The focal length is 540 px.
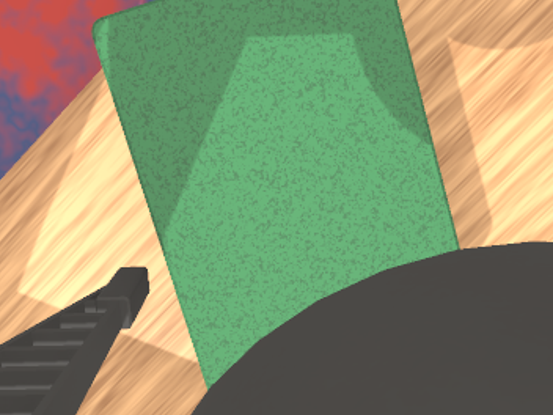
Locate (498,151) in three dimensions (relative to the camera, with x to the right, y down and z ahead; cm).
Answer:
(6.8, -1.7, 17.0)

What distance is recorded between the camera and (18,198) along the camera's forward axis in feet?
0.548

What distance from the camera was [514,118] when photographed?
6.65 inches

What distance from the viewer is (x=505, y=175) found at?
171 mm

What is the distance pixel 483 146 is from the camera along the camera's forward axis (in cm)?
16.9

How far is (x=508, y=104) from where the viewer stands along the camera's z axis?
168 mm

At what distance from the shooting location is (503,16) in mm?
166

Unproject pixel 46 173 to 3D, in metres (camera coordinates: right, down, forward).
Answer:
(-0.071, -0.010, 0.166)

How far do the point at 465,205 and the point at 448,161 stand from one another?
1.5 cm

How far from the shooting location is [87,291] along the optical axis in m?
0.171

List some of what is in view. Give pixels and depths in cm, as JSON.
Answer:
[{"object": "sponge", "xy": [277, 139], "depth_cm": 13.5}]

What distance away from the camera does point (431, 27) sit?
0.542 ft
